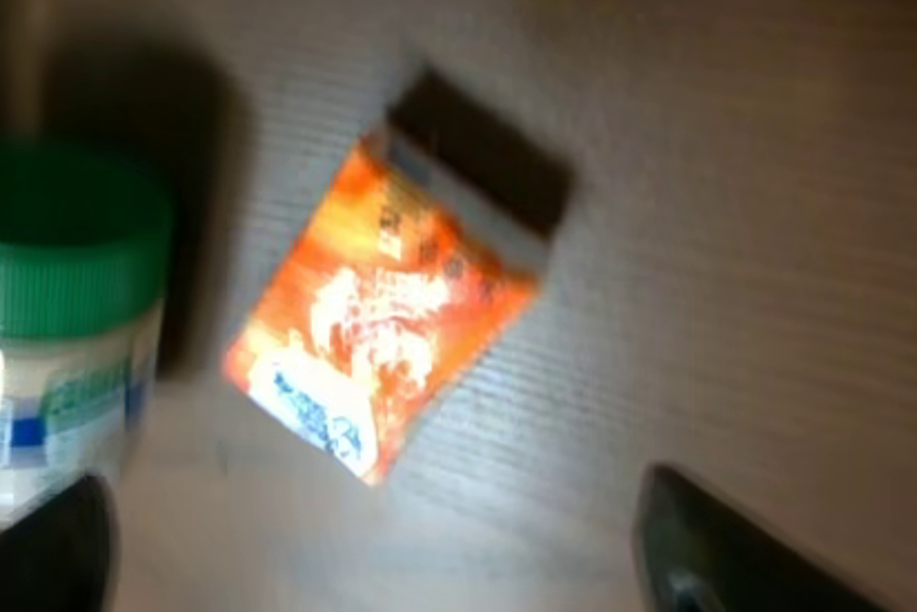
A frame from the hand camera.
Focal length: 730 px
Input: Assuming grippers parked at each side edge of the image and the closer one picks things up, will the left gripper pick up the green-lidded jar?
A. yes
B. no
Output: A.
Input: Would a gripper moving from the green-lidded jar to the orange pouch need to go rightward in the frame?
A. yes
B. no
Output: A.
